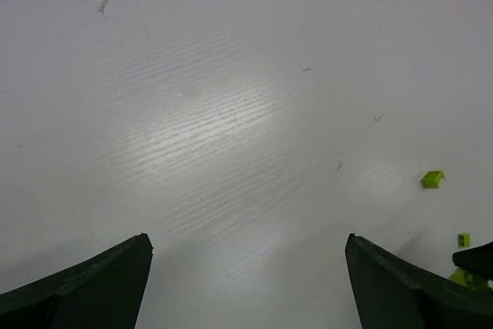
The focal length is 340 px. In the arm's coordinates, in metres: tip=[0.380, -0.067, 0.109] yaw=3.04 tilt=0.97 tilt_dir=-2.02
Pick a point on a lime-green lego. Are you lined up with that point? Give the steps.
Lime-green lego: pixel (431, 179)
Spot straight below the gripper: (187, 231)
Offset right in the picture ≈ 0.257 m
Offset up in the picture ≈ 0.043 m
Picture right, in the arm's axes = (cos(yaw), sin(yaw)) = (cos(3.04), sin(3.04)) = (-0.995, 0.101)
Picture up, in the arm's axes = (-sin(yaw), cos(yaw)) = (-0.101, -0.995)
Move = offset right × picture right + offset up × picture up = 0.257 × (-0.995, 0.101) + 0.043 × (-0.101, -0.995) = (-0.260, -0.017) m
Goal = tip + move = (0.380, -0.067) + (-0.260, -0.017) = (0.120, -0.084) m
Distance to move = √((-0.260)² + (-0.017)²) = 0.261 m
Lined up (within 0.02 m)? 0.261 ≥ 0.02, so no
